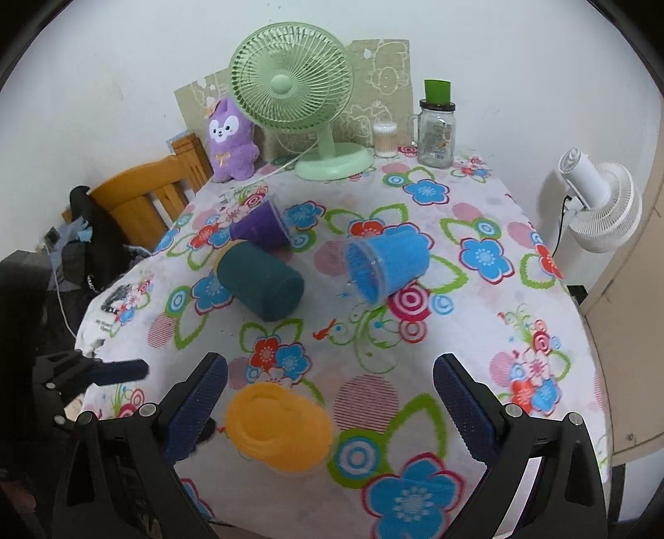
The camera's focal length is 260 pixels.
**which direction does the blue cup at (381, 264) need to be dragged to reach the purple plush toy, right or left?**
Left.

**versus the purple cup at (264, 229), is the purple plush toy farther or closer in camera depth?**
Farther.

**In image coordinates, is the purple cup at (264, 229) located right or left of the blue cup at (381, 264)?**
Left.

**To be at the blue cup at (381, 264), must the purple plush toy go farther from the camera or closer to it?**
Closer.

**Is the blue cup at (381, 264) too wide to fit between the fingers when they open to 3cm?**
Yep.

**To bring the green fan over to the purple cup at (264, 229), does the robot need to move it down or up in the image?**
Down.

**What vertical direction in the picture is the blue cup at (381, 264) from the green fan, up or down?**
Down.

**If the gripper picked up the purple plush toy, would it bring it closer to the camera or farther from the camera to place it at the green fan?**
Closer.

